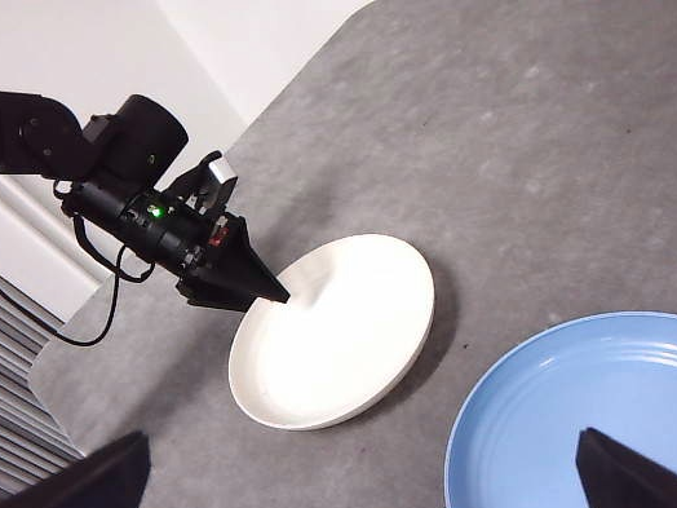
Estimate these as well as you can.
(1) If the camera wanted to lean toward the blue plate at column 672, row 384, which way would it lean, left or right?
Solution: right
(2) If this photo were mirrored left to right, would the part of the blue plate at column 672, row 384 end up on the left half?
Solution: yes
